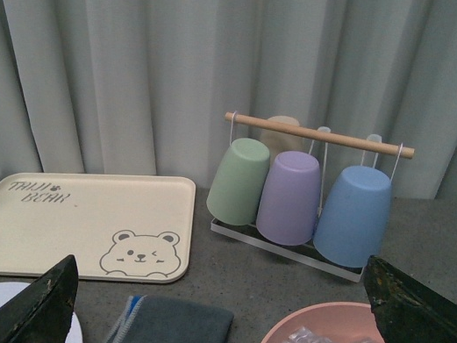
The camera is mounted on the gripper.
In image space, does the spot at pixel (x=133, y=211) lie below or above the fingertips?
above
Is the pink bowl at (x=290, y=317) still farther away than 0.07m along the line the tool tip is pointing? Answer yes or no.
yes
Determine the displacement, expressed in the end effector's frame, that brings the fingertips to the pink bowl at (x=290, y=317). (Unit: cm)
right: 8.3cm, then down: 18.1cm, then forward: 12.9cm
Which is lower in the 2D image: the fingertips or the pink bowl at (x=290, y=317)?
the pink bowl at (x=290, y=317)
